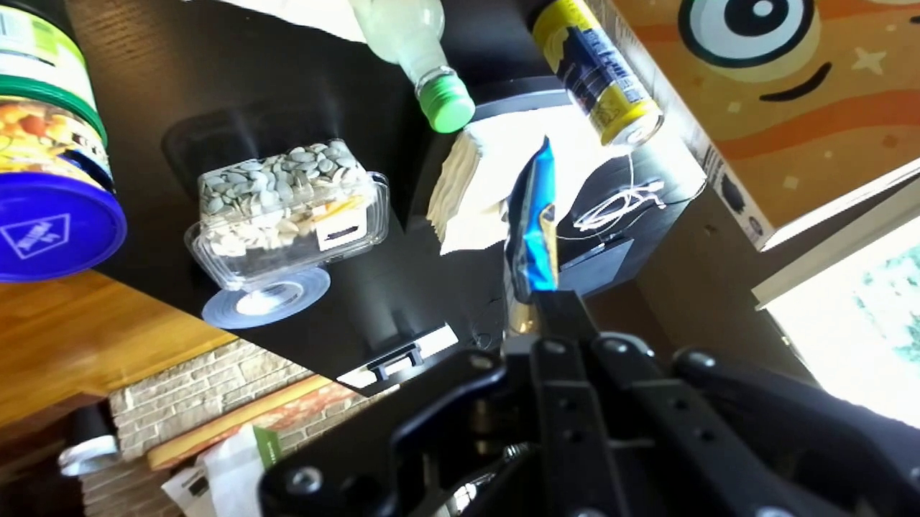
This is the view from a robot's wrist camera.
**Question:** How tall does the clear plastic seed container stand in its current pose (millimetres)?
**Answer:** 60 mm

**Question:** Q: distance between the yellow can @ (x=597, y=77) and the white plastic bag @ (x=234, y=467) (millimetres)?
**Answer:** 2305 mm

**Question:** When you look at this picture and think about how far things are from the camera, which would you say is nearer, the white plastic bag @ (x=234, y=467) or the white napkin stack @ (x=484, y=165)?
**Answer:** The white napkin stack

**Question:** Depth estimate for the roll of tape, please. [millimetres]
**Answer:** 691 mm

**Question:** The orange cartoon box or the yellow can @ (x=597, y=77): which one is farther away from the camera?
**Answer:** The yellow can

